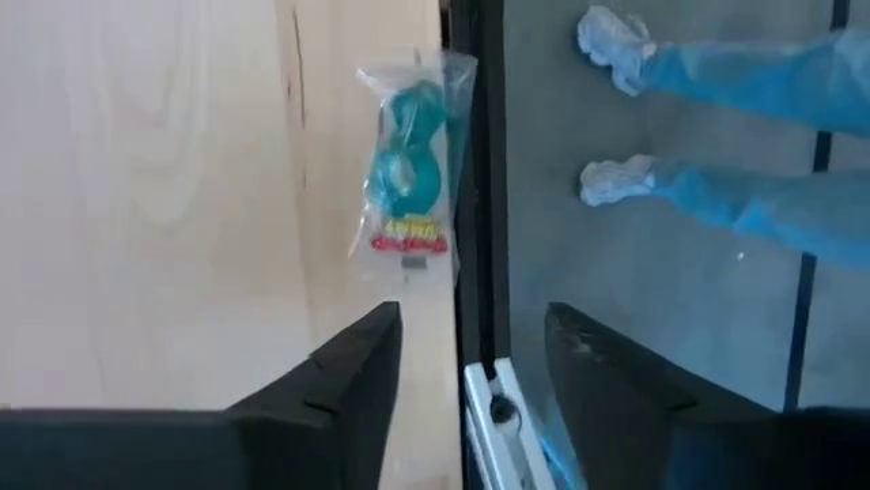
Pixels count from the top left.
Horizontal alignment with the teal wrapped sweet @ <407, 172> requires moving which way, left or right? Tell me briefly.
Left, that's it.
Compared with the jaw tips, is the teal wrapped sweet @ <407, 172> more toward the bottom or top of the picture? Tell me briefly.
The teal wrapped sweet @ <407, 172> is closer to the top edge than the jaw tips.
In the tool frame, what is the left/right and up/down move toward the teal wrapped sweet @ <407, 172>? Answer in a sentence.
You'd move 0.021 m left and 0.029 m up.
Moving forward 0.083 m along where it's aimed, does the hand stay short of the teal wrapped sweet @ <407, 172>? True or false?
false
